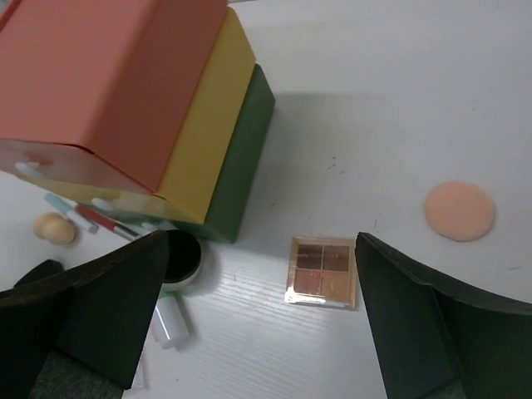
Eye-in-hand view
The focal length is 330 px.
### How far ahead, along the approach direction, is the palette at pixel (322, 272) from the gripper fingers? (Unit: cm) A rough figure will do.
Roughly 7 centimeters.

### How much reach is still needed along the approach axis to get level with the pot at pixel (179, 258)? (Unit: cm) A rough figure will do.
9 centimeters along the approach axis.

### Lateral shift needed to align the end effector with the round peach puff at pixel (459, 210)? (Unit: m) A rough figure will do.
Estimate: 0.18 meters right.

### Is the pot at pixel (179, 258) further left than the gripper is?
yep

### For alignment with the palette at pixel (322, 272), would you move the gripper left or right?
Going by the photo, right.

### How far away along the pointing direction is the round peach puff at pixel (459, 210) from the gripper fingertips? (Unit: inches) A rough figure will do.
4 inches.

